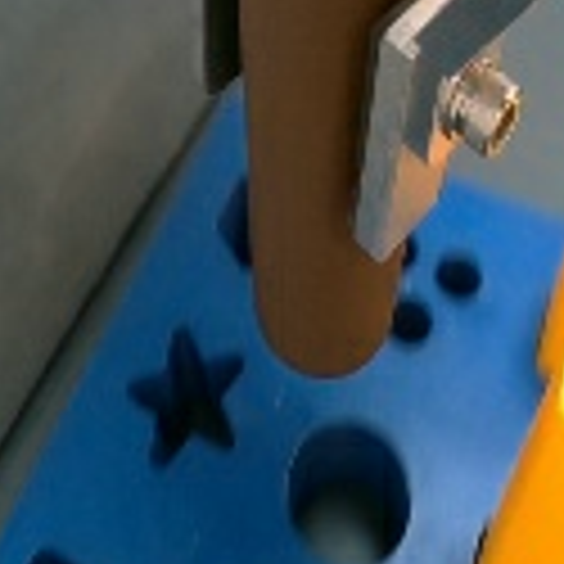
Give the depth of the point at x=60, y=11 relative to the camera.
Roughly 13.4 in
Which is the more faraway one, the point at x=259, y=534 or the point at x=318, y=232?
The point at x=259, y=534
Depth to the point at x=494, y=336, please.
Roughly 10.7 in
